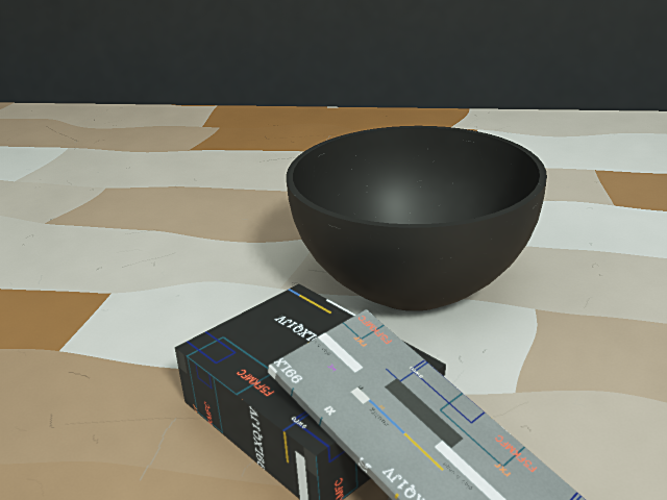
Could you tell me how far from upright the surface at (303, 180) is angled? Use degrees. 6
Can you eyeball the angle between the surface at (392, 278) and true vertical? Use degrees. 21
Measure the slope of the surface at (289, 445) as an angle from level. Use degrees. 90
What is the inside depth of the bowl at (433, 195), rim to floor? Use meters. 0.058
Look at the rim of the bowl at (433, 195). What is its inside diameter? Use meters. 0.109
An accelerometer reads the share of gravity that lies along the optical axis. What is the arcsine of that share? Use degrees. 29
